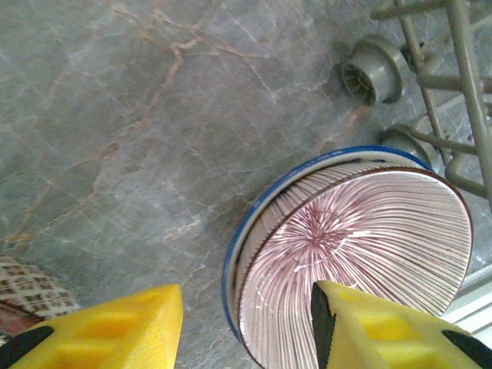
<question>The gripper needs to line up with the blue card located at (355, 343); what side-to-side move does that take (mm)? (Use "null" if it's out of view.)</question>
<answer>null</answer>
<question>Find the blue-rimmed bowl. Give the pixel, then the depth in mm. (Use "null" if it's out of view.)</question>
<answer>(234, 261), 124 mm</answer>
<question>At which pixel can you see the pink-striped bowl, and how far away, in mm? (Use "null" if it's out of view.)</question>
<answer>(361, 246), 174 mm</answer>
